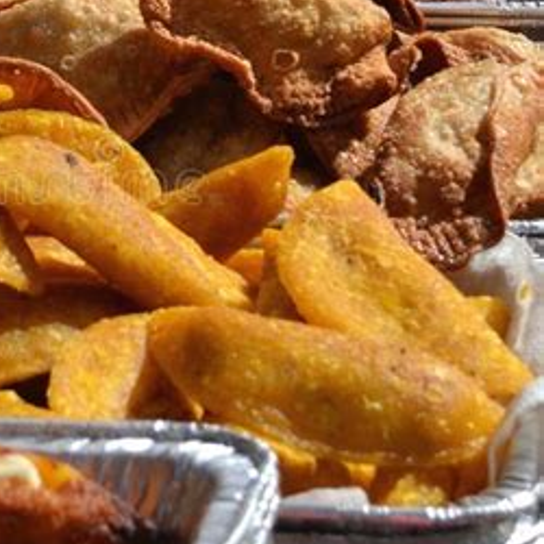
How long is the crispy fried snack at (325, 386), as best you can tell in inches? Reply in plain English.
5.0in, roughly.
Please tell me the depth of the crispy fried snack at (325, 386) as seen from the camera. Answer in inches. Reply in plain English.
41.0in or so.
